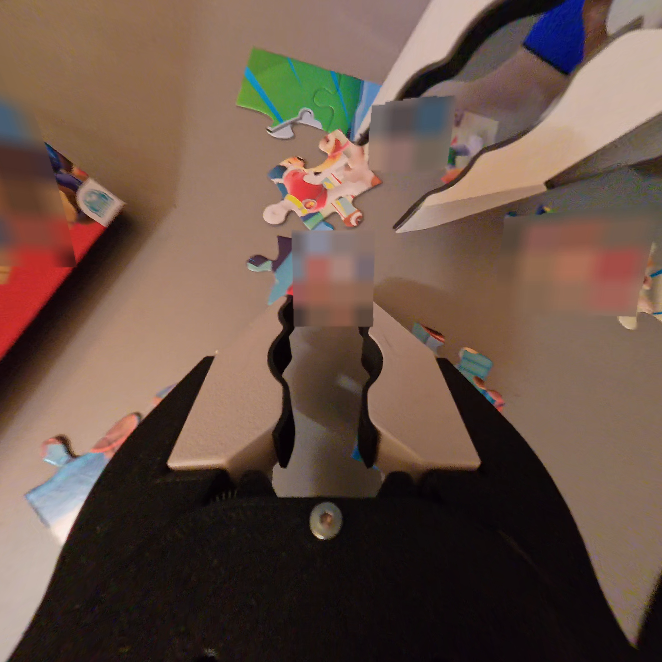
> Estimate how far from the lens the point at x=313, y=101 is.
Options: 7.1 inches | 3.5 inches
7.1 inches
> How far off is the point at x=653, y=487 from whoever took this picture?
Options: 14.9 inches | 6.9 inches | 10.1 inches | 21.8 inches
6.9 inches
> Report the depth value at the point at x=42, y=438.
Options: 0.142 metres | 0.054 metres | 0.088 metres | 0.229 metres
0.142 metres
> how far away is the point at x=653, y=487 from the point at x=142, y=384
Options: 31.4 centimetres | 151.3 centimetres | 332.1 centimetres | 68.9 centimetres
31.4 centimetres
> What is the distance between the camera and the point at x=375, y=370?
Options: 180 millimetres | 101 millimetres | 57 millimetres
101 millimetres
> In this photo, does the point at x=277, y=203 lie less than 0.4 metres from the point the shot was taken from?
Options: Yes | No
Yes
